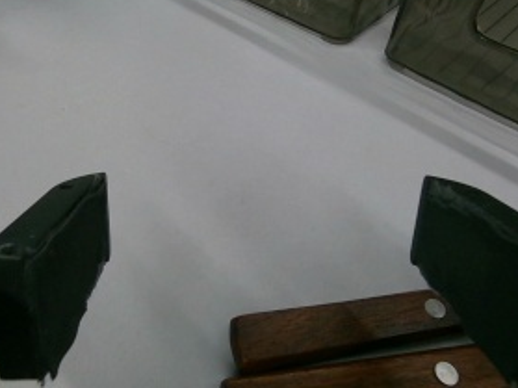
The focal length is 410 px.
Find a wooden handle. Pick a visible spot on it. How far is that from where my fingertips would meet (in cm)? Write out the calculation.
Where the fingertips would meet: pixel (252, 188), depth ~ 11.2 cm
Wooden handle: pixel (301, 336), depth ~ 11.6 cm
Forward = object depth - fingertip depth = 11.6 - 11.2 = 0.4 cm
Right of the fingertips ~ 1.5 cm
Down from the fingertips ~ 4.3 cm
Straight-line distance = sqrt(forward**2 + right**2 + down**2) = sqrt(0.4**2 + 1.5**2 + 4.3**2) = 4.6 cm
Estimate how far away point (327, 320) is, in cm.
11.9
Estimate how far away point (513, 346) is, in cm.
6.8
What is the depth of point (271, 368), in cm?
11.3
